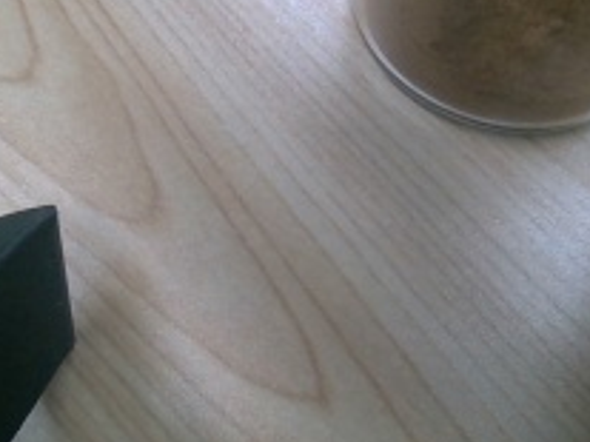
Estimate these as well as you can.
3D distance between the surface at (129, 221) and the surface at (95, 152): 19 mm.
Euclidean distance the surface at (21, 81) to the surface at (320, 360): 97 mm.
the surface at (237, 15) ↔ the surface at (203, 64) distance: 16 mm.
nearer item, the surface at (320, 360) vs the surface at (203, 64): The surface at (320, 360).
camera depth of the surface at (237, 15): 154 mm.
